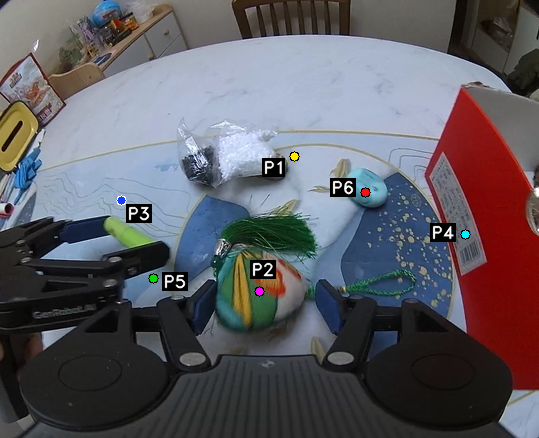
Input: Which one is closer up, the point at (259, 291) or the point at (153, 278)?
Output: point at (259, 291)
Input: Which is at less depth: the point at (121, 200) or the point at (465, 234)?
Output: point at (465, 234)
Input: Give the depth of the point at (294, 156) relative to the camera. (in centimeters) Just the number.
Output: 24.8
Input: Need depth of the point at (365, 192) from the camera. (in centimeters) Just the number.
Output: 19.5
